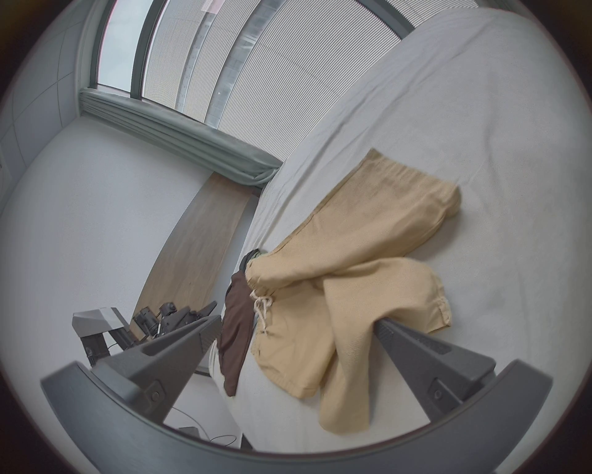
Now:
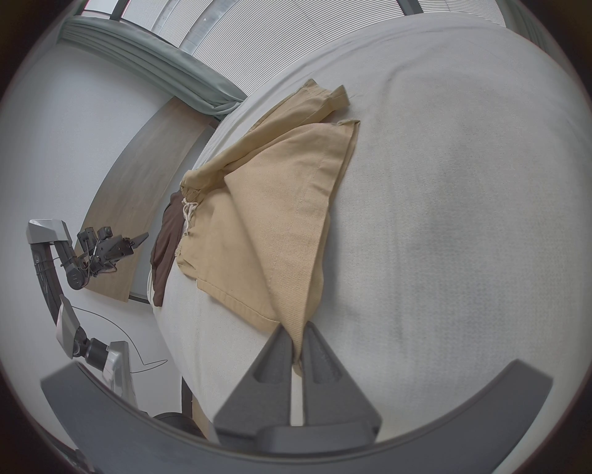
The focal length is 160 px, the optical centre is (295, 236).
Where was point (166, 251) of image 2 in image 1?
[235, 339]
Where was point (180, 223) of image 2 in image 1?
[251, 313]
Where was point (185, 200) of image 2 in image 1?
[254, 293]
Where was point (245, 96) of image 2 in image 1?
[281, 162]
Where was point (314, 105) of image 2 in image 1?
[429, 215]
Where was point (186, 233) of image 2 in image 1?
[263, 331]
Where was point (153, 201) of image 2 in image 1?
[209, 276]
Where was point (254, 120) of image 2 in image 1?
[311, 197]
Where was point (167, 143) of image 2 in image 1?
[216, 217]
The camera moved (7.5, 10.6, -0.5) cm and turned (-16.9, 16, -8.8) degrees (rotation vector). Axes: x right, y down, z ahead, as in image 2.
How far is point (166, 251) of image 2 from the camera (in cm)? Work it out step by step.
Match in image 1: (235, 339)
Lens distortion: too large to triangulate
Depth by eye ≈ 44.2 cm
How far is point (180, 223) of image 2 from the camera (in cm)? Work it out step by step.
Match in image 1: (251, 313)
Lens distortion: too large to triangulate
Depth by eye ≈ 41.9 cm
